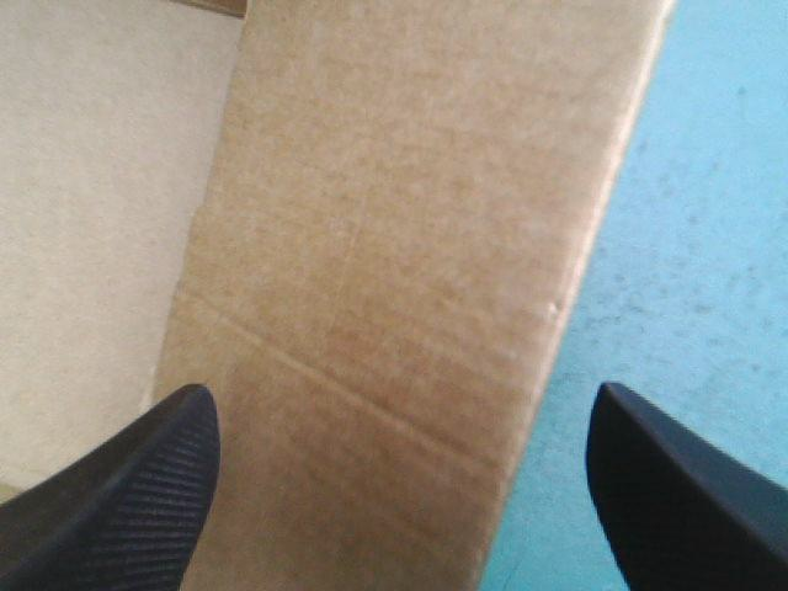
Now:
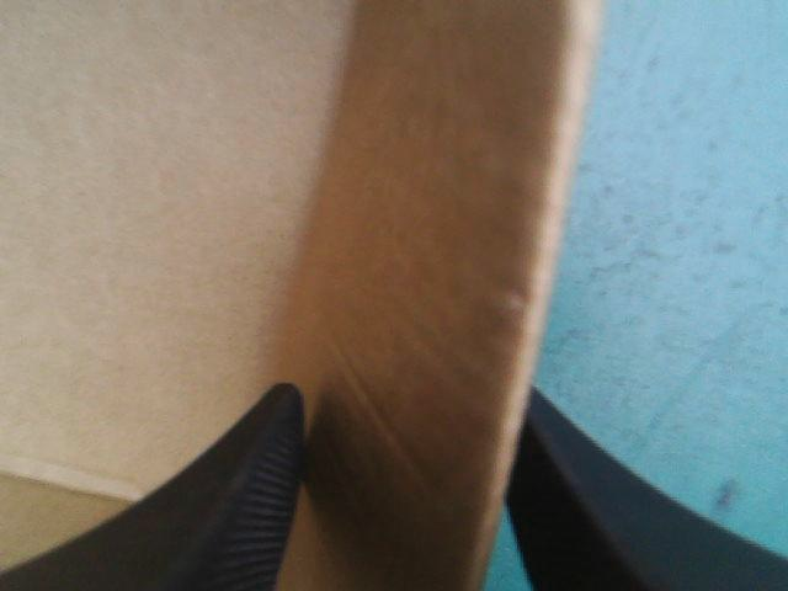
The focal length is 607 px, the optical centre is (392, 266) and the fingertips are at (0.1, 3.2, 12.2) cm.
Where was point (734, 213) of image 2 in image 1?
[711, 279]
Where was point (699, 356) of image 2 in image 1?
[681, 404]
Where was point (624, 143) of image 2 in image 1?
[617, 212]
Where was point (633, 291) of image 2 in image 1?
[623, 341]
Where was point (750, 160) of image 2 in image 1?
[725, 235]
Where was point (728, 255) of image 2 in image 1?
[706, 315]
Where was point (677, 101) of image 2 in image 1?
[663, 180]
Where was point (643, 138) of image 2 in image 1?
[633, 209]
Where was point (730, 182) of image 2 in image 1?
[708, 252]
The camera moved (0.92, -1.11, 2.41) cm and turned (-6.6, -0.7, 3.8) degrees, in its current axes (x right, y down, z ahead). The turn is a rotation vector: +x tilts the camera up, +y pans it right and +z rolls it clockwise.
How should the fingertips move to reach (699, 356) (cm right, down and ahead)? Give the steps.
In image 1: (681, 404)
Lens distortion: small
Without the rotation = (681, 404) rotated by (6.6, 0.7, -3.8) degrees = (691, 313)
Shift in y = 313 - 356 = -43 px
Pixels from centre = 313 - 266 = 47 px
Depth = (focal length × move down - pixels from centre × move ahead) / shift = (607 × (-1.11) - 47 × 2.41) / (-43) = (-673.77 - 113.27) / (-43) = -787.04 / (-43) = 18.3 cm
Right of the camera = (x - centre x) × depth / focal length = (699 - 392) × 18.3 / 607 = 9.3 cm
Down from the camera = (y - centre y) × depth / focal length = (356 - 266) × 18.3 / 607 = 2.7 cm
From the fingertips = (right, down, depth) - fingertips = (9.3, 2.7, 18.3) - (0.1, 3.2, 12.2) = (9.2, -0.5, 6.1) cm
Would closing now pinch that exact spot? no
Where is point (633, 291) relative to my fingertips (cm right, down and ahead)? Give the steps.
In image 1: (623, 341)
Lens distortion: small
Without the rotation = (623, 341) rotated by (6.6, 0.7, -3.8) degrees = (632, 255)
Shift in y = 255 - 291 = -36 px
Pixels from centre = 255 - 266 = -11 px
Depth = (focal length × move down - pixels from centre × move ahead) / shift = (607 × (-1.11) - (-11) × 2.41) / (-36) = (-673.77 - (-26.51)) / (-36) = -647.26 / (-36) = 18.0 cm
Right of the camera = (x - centre x) × depth / focal length = (633 - 392) × 18.0 / 607 = 7.1 cm
Down from the camera = (y - centre y) × depth / focal length = (291 - 266) × 18.0 / 607 = 0.7 cm
From the fingertips = (right, down, depth) - fingertips = (7.1, 0.7, 18.0) - (0.1, 3.2, 12.2) = (7.0, -2.5, 5.8) cm
Would closing now pinch that exact spot? no
